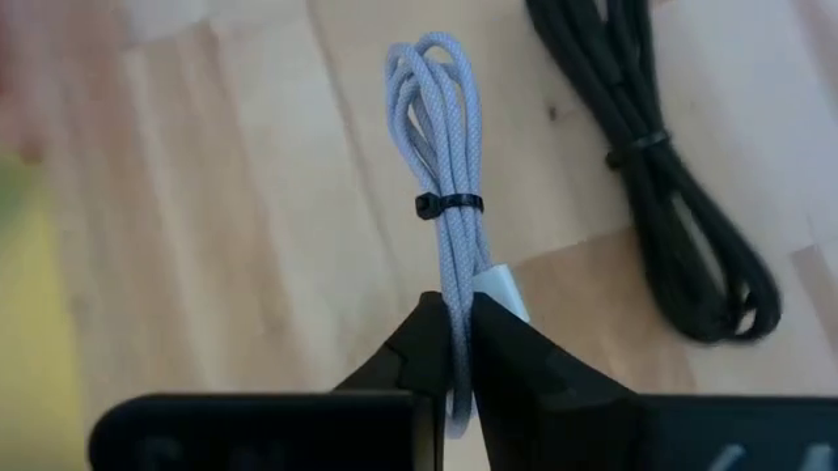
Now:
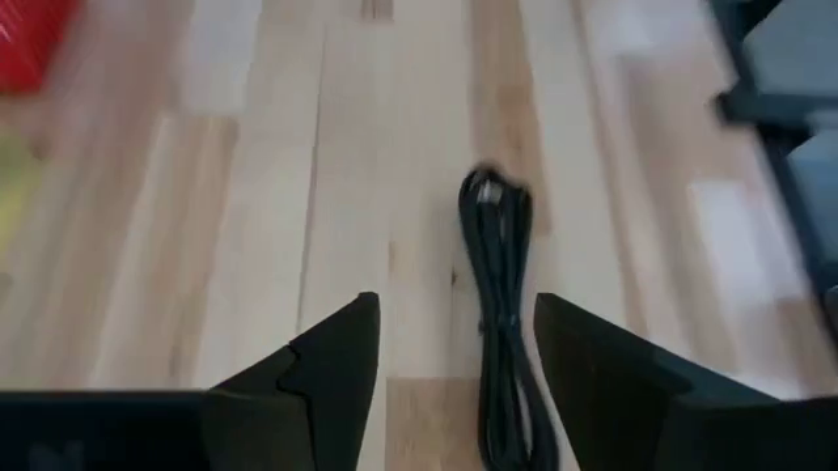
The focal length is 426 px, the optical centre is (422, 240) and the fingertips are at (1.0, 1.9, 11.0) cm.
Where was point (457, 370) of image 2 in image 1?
[597, 226]
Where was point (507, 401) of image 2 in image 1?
[678, 244]
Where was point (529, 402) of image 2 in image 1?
[713, 234]
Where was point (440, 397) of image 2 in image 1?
[585, 263]
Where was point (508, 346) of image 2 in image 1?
[663, 171]
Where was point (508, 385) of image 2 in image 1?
[675, 223]
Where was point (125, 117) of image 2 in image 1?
[90, 74]
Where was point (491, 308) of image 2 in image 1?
[623, 127]
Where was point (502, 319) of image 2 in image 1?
[643, 140]
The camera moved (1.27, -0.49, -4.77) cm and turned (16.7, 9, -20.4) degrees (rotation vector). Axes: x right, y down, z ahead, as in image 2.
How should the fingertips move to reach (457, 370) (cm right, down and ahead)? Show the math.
Same point in image 1: (597, 226)
Lens distortion: small
With the camera's turn undone = (597, 226) rotated by (-16.7, -9, 20.4) degrees = (503, 399)
Shift in x = 503 − 457 = 46 px
Pixels from centre = 503 − 422 = 81 px
Depth = (focal length × move right − pixels from centre × move ahead) ÷ shift = (426 × 1.27 − 81 × (-4.77)) ÷ 46 = (541.02 − (-386.37)) ÷ 46 = 927.39 ÷ 46 = 20.2 cm
Right of the camera = (x − centre x) × depth ÷ focal length = (457 − 422) × 20.2 ÷ 426 = 1.7 cm
Down from the camera = (y − centre y) × depth ÷ focal length = (370 − 240) × 20.2 ÷ 426 = 6.2 cm
Offset = (right, down, depth) − fingertips = (1.7, 6.2, 20.2) − (1.0, 1.9, 11.0) = (0.7, 4.3, 9.2) cm
Between the fingers? no
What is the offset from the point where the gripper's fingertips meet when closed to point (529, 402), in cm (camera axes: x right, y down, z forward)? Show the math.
Same point in image 1: (713, 234)
Lens distortion: small
With the camera's turn undone = (713, 234) rotated by (-16.7, -9, 20.4) degrees = (604, 445)
Shift in x = 604 − 529 = 75 px
Pixels from centre = 604 − 422 = 182 px
Depth = (focal length × move right − pixels from centre × move ahead) ÷ shift = (426 × 1.27 − 182 × (-4.77)) ÷ 75 = (541.02 − (-868.14)) ÷ 75 = 1409.16 ÷ 75 = 18.8 cm
Right of the camera = (x − centre x) × depth ÷ focal length = (529 − 422) × 18.8 ÷ 426 = 4.7 cm
Down from the camera = (y − centre y) × depth ÷ focal length = (402 − 240) × 18.8 ÷ 426 = 7.1 cm
Offset = (right, down, depth) − fingertips = (4.7, 7.1, 18.8) − (1.0, 1.9, 11.0) = (3.7, 5.2, 7.8) cm
Between the fingers? no
